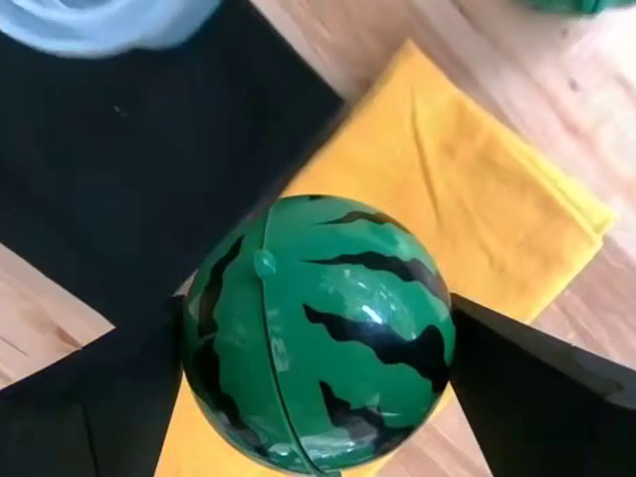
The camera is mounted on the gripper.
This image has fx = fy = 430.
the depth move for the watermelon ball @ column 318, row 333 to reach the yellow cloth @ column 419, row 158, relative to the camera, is farther
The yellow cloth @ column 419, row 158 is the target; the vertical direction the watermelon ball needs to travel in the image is up.
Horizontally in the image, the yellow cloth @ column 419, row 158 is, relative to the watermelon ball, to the right.
